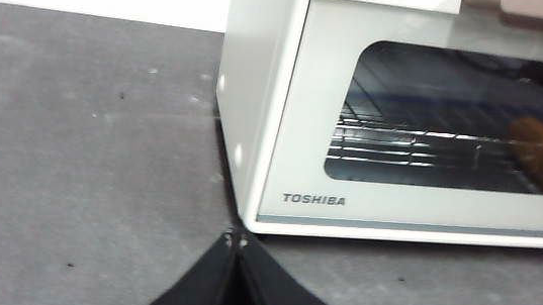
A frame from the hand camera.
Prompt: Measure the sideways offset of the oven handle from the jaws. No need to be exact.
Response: Close to 12 cm right.

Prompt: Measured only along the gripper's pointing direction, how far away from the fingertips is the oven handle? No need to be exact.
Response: I'd say 11 cm.

